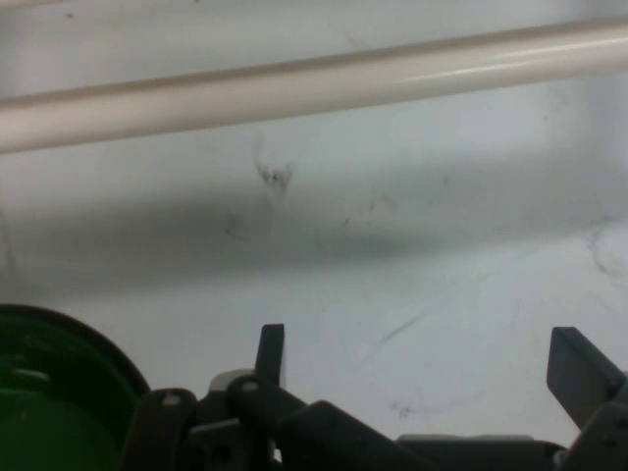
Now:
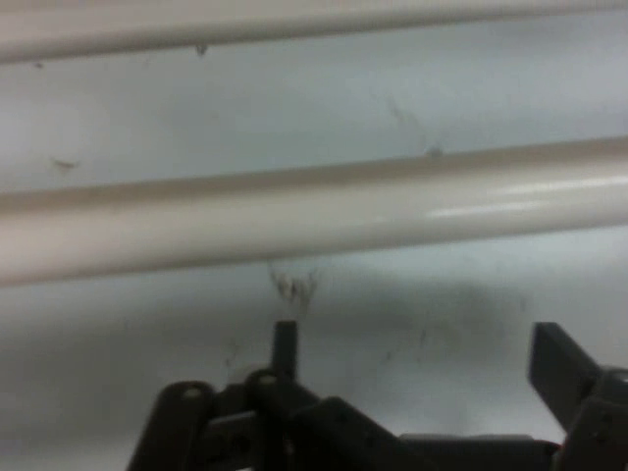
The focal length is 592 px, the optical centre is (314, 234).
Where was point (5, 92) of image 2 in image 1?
[43, 34]
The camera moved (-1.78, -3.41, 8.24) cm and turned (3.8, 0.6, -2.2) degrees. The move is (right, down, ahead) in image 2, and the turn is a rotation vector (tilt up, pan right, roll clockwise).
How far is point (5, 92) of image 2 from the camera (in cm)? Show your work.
Same point in image 1: (43, 34)
Lens distortion: small
With the camera's turn undone = (43, 34) rotated by (-3.8, -0.6, 2.2) degrees = (48, 66)
Disparity in x = 48 - 5 = 43 px
Pixels from centre = 48 - 314 = -266 px
Depth = (focal length * move right - pixels from centre * move ahead) / disparity = (592 * (-1.78) - (-266) * 8.24) / 43 = (-1053.76 - (-2191.84)) / 43 = 1138.08 / 43 = 26.5 cm
